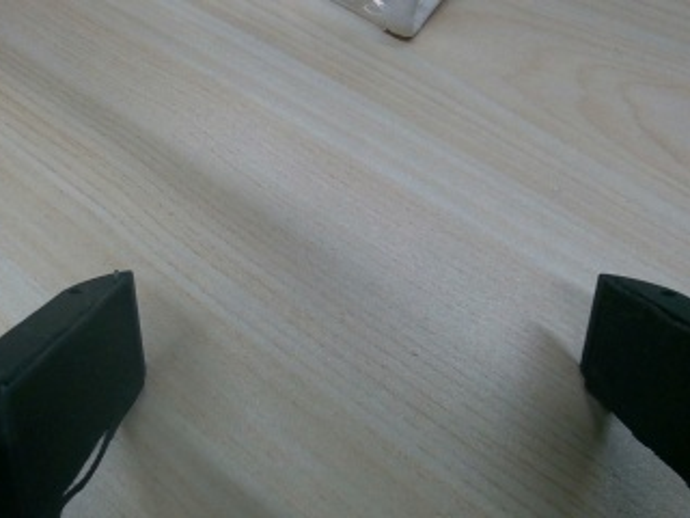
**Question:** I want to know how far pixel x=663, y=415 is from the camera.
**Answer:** 2.9 in, roughly.

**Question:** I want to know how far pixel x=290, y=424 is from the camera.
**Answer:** 3.6 in, roughly.

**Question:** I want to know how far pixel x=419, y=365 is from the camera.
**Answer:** 3.9 in, roughly.

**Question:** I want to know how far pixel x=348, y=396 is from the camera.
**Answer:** 3.8 in, roughly.

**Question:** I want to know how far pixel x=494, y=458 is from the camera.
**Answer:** 3.6 in, roughly.

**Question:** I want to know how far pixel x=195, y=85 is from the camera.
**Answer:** 5.2 in, roughly.

